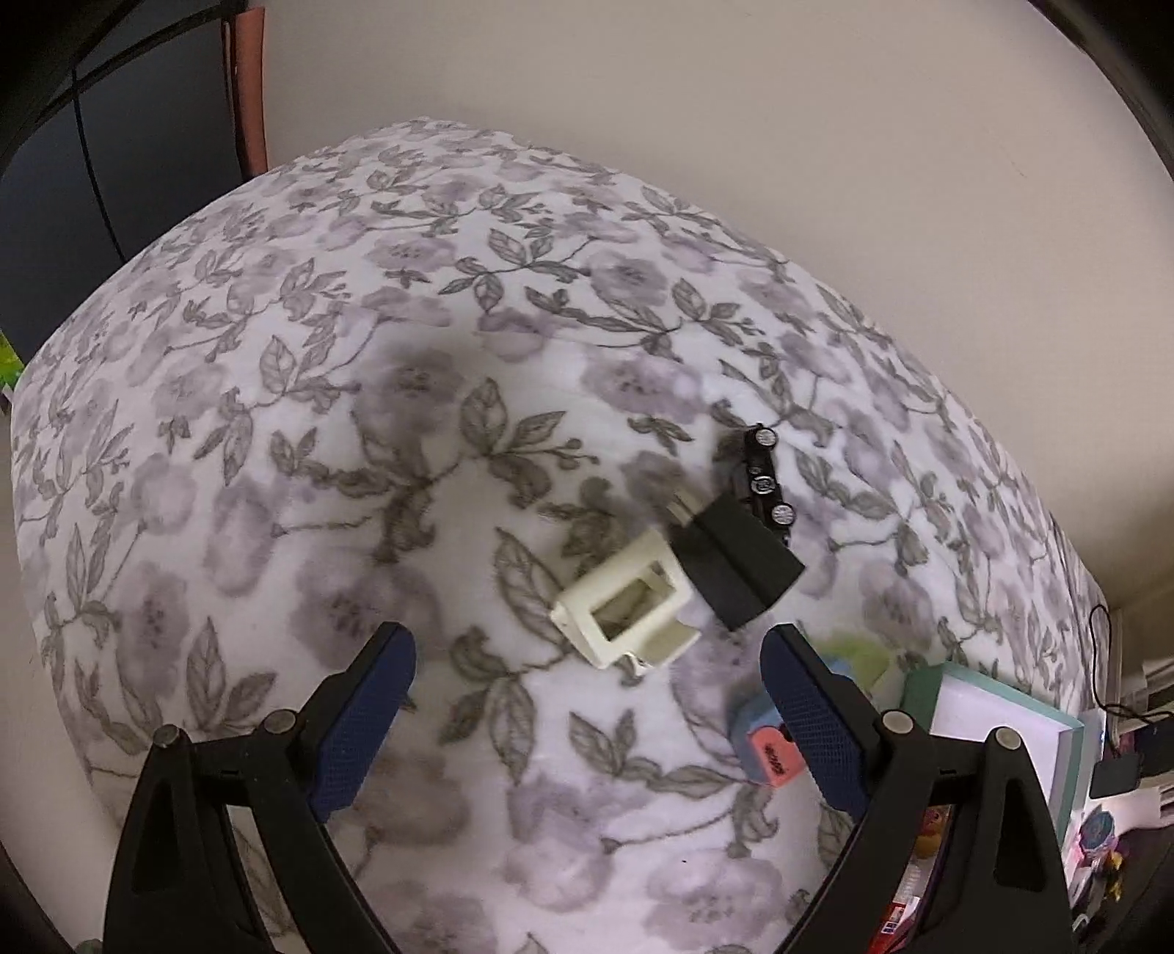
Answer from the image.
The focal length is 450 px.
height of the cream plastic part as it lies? 29mm.
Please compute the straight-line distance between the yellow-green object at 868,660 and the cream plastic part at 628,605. 134mm.
